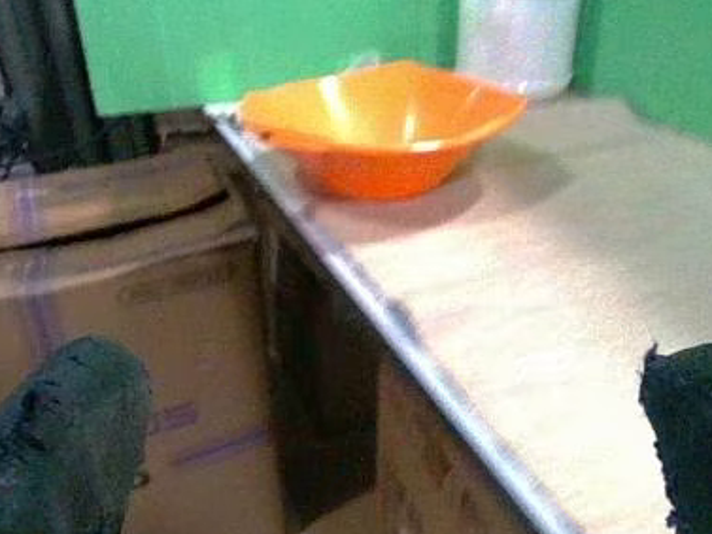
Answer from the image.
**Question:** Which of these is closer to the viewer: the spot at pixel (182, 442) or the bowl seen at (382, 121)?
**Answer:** the bowl seen at (382, 121)

